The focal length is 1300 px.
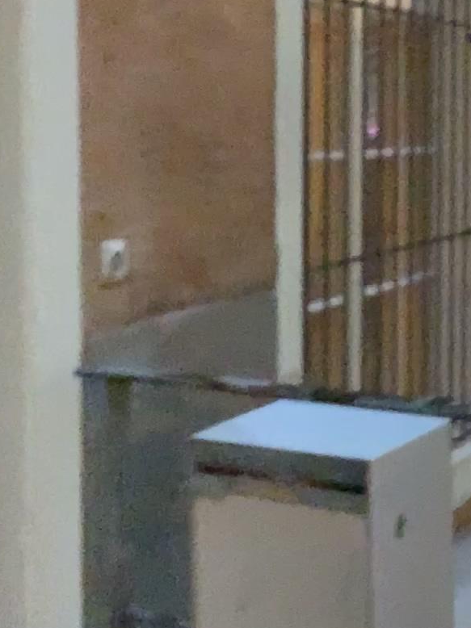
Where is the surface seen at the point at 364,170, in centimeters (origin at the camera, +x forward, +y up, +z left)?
(354, 39, -35)

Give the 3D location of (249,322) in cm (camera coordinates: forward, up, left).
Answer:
(306, -2, -3)

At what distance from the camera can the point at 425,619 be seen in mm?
1973

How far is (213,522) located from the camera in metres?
1.99

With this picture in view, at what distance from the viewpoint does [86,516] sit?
2.54 m

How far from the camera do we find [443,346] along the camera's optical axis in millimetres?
4140

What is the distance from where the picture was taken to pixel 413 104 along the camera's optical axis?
12.5 feet

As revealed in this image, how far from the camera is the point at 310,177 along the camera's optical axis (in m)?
3.26

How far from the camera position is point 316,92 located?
10.7 feet

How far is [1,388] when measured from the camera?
2.43 m

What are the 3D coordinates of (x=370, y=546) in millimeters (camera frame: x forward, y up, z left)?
(1861, -325, -191)

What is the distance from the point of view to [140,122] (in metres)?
2.61
